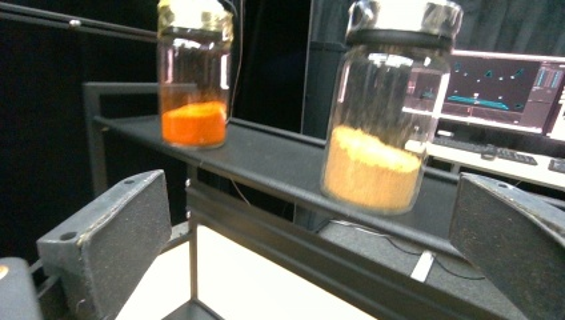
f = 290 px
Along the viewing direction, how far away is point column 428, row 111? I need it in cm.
12.9
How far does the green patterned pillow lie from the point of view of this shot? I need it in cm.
Not in view
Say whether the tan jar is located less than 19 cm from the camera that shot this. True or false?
True
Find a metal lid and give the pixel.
column 403, row 20
